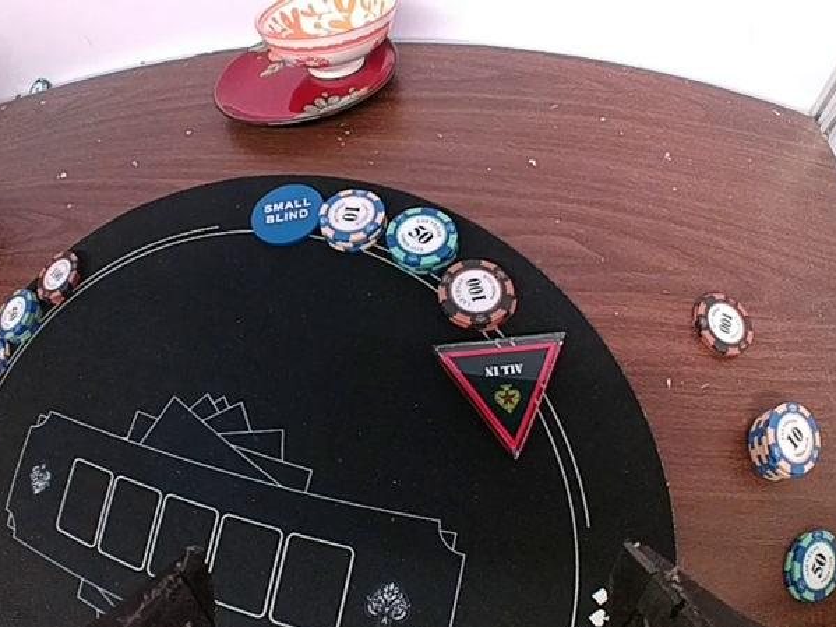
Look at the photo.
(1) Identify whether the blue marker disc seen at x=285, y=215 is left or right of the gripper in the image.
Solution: left
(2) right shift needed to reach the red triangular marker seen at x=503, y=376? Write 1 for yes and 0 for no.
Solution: 1
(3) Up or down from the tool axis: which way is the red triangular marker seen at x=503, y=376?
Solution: down
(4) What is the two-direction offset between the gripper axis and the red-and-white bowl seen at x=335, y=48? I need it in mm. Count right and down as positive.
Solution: [-56, -155]
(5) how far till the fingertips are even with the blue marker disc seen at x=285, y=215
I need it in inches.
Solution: 9.0
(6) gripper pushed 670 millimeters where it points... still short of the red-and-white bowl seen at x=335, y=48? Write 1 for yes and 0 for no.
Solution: 0
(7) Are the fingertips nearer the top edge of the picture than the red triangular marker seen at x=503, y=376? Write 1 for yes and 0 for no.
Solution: 0
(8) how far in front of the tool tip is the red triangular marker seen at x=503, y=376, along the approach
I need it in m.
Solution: 0.140
